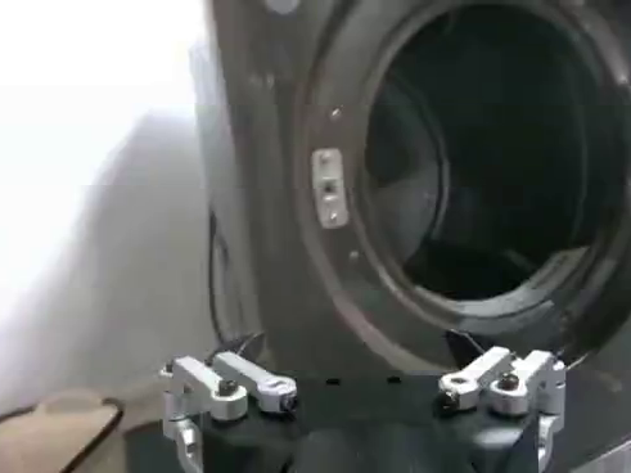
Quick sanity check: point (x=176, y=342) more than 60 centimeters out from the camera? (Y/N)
Y.

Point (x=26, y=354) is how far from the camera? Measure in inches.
Around 44.9 inches.

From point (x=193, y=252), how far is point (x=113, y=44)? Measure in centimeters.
Around 61.9 centimeters.

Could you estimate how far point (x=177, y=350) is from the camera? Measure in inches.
Around 50.0 inches.

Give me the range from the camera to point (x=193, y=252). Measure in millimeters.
Around 1285 millimeters.

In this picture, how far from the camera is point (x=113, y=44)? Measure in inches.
Around 47.7 inches.

